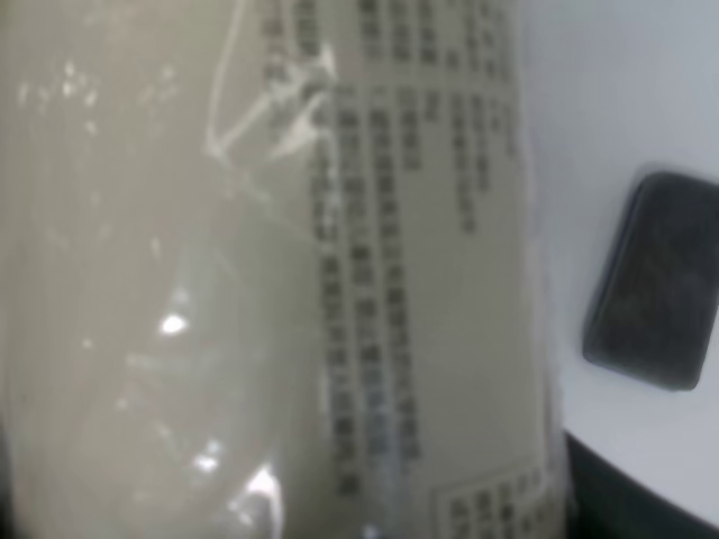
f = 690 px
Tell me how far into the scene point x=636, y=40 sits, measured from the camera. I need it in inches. 15.8 inches
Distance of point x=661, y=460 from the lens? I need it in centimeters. 35.0 centimeters
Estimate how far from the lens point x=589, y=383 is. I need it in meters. 0.363 meters
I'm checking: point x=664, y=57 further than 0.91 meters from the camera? no
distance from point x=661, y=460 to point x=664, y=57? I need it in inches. 8.8 inches
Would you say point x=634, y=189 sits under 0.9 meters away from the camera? yes
